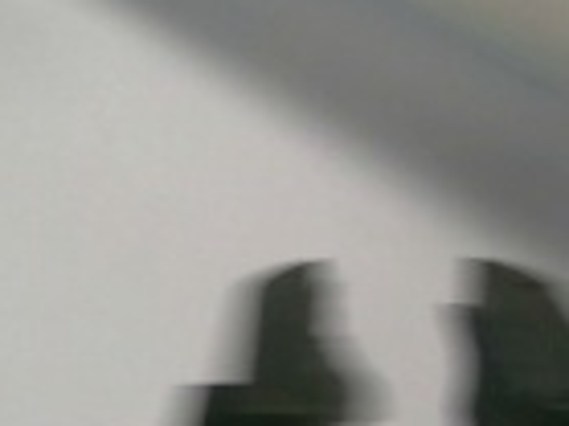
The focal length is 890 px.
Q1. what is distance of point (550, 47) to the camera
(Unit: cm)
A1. Around 22.1 centimeters.

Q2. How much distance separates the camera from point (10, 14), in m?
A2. Roughly 0.281 meters.

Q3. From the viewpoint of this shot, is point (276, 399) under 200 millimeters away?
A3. Yes.

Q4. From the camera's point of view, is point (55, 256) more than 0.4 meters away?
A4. No.

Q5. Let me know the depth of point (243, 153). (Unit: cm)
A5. About 22.9 centimeters from the camera.

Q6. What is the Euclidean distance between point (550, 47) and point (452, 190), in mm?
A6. About 46 millimeters apart.

